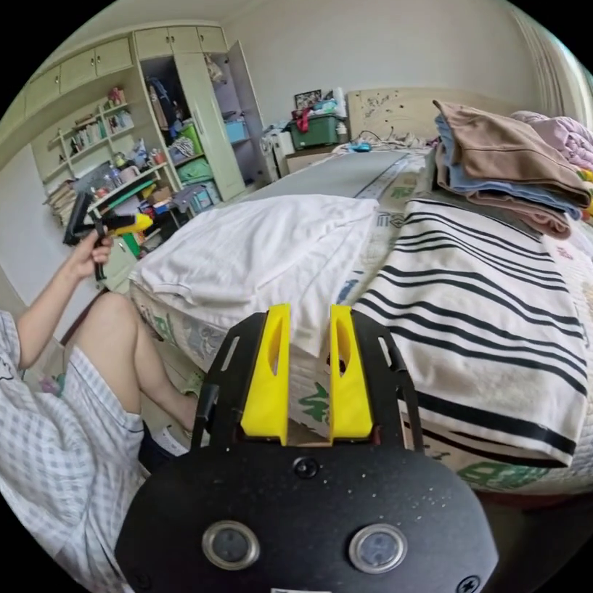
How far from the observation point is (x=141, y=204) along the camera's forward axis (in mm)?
1929

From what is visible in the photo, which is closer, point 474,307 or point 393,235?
point 474,307

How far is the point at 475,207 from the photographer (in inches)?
11.93

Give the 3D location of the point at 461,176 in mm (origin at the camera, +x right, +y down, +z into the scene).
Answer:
(315, -240, 278)

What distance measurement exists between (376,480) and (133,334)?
1.830 feet

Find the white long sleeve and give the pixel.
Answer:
[266, 252]

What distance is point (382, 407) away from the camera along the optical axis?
2.37 inches

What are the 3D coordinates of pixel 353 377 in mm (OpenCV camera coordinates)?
(22, 30, 72)

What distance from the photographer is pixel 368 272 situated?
28.0 cm

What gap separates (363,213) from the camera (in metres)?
0.41

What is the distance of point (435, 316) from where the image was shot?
15.5cm

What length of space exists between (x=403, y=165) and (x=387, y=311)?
39.21 inches

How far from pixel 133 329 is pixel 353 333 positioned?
0.53 m

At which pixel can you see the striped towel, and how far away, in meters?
(483, 305), 0.143 meters

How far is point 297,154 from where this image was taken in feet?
6.38

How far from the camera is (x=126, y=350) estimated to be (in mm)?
374

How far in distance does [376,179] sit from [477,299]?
641mm

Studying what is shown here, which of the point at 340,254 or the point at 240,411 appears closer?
the point at 240,411

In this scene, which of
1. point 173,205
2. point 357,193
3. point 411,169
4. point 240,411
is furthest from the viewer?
point 173,205
